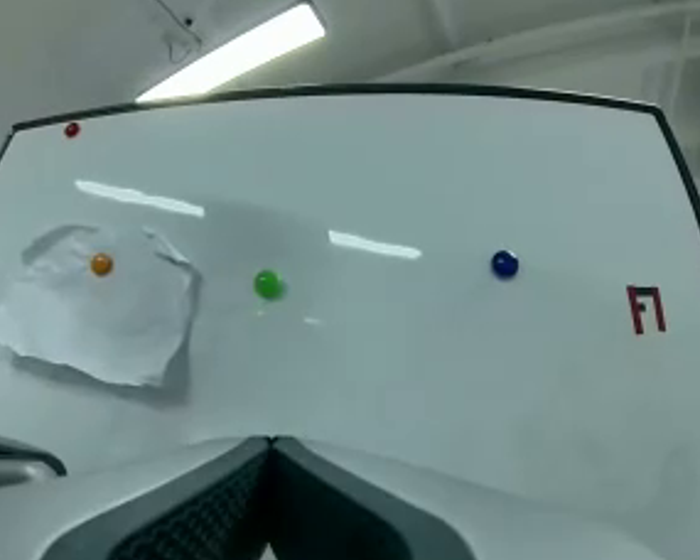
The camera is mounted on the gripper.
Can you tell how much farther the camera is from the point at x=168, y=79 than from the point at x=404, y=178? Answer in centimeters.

120.3

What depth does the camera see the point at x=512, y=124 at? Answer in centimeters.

48.6

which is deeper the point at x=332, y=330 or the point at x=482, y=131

point at x=482, y=131

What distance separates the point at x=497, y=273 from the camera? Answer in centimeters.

40.8

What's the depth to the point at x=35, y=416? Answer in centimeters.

34.7

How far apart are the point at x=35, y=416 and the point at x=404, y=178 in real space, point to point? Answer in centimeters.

55.5

